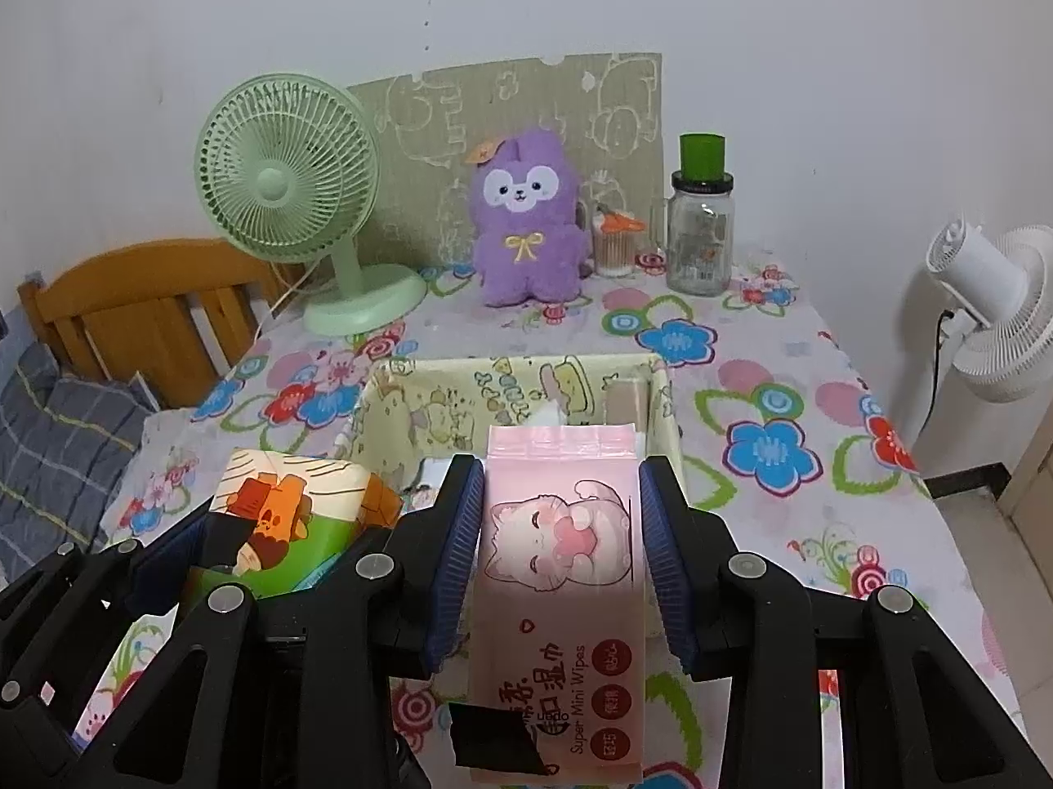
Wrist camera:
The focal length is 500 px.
> Suppose the image is rotated 180 degrees. Which of the pink pack or the purple plush would end up nearer the bottom edge?
the purple plush
> If this scene were split into depth-ordered layers for compositing, would the layer for the purple plush sit above the layer for the pink pack?
no
> Leaving out the nearer of the purple plush and the pink pack to the camera, is the pink pack the one left?
no
